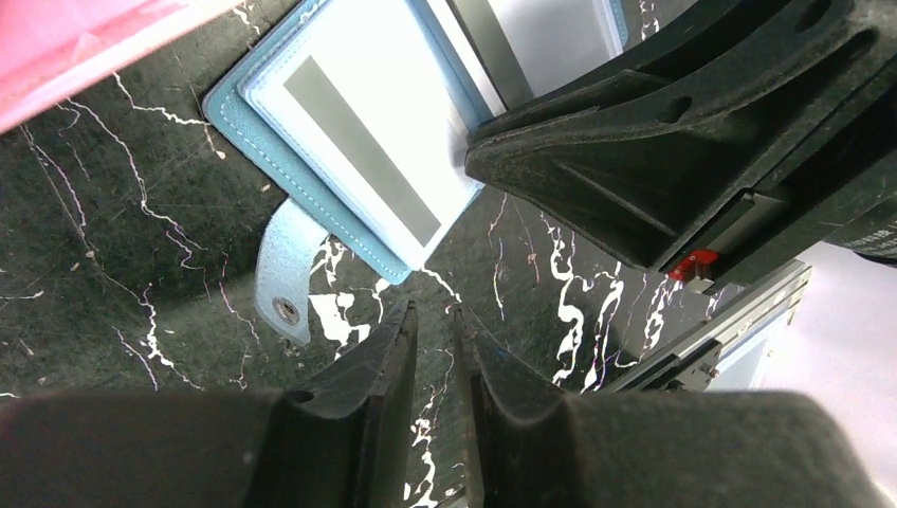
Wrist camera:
**Question:** Would you say the striped credit card at (x=361, y=139) is left or right of the gripper?
**Answer:** Left!

**Question:** How far is the striped credit card at (x=361, y=139) beyond where the jaws currently end, along the gripper axis, in centimeters?
**Answer:** I'd say 4.9 cm.

